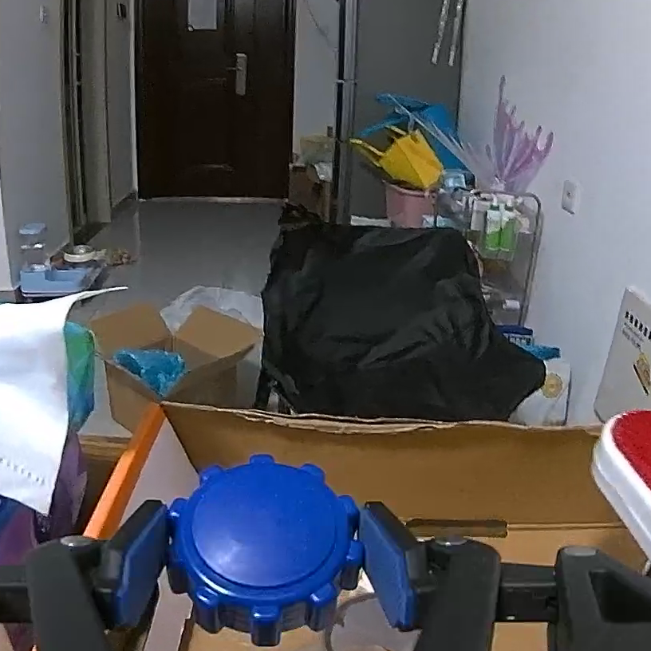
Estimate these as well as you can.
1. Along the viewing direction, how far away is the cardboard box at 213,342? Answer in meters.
1.683 m
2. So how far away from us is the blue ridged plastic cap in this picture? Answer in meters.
0.132 m
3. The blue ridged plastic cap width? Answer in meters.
0.045 m
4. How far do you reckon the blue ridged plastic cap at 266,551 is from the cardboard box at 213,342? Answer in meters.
1.562 m
